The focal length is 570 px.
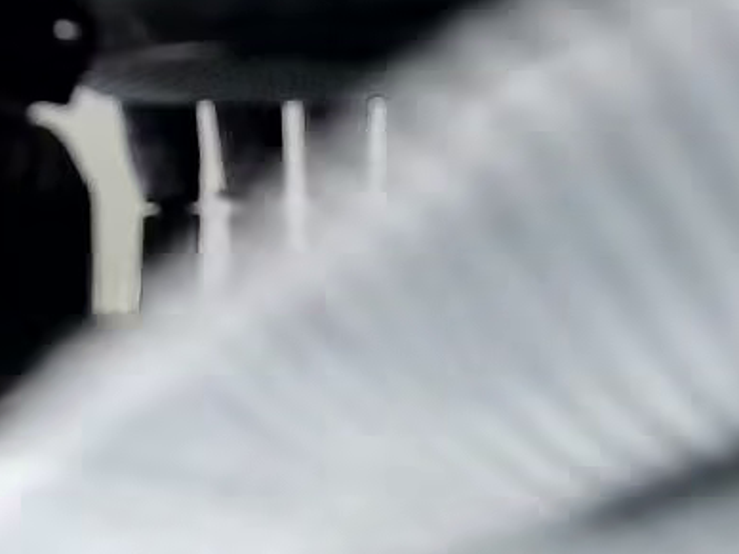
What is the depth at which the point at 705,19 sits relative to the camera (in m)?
0.05

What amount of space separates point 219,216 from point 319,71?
0.04 metres

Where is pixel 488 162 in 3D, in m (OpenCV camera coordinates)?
(0.010, -0.010, 0.051)

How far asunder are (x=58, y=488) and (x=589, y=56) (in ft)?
0.21

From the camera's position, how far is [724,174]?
0.05m

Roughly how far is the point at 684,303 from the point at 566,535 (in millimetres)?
24

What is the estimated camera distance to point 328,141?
70 millimetres

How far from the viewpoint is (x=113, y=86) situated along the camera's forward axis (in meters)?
0.06

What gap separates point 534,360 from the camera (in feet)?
0.18

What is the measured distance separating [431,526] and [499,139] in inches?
2.20

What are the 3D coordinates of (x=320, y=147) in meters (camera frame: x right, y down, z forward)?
(-0.006, -0.016, 0.069)

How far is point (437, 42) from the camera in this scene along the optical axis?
0.06m

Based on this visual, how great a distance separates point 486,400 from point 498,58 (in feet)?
0.11

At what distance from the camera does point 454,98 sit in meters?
0.06

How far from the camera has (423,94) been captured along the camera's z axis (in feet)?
0.21

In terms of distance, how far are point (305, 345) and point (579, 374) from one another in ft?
0.08

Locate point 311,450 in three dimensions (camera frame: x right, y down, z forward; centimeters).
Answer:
(-0.6, 1.7, 5.6)

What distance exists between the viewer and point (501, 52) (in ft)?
0.18
